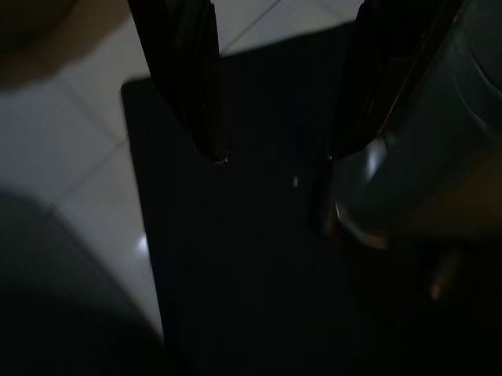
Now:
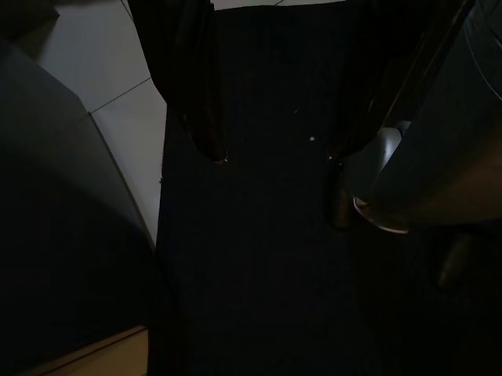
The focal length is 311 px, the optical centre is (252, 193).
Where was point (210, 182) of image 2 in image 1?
[211, 264]
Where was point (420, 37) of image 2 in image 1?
on the gripper
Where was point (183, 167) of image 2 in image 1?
[179, 255]
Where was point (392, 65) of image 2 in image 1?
on the gripper
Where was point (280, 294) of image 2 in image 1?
[313, 361]
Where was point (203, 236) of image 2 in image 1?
[219, 322]
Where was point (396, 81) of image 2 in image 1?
on the gripper
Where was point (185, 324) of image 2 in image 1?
out of view
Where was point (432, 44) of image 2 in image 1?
on the gripper
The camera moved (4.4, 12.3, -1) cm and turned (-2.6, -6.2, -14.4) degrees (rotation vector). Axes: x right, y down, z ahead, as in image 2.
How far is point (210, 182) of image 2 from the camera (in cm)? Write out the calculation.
Same point in image 1: (211, 264)
Lens distortion: small
Without the rotation = (211, 264) rotated by (2.6, 6.2, 14.4) degrees = (230, 241)
Shift in y = 241 − 182 = 59 px
Pixels from centre = 241 − 193 = 48 px
Depth = (focal length × move down − pixels from centre × move ahead) ÷ shift = (311 × 12.3 − 48 × (-1)) ÷ 59 = (3825.3 − (-48)) ÷ 59 = 3873.3 ÷ 59 = 65.6 cm
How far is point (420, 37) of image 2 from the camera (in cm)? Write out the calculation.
Same point in image 1: it moves with the camera, so can't triangulate
Depth by eye ≈ 6.0 cm
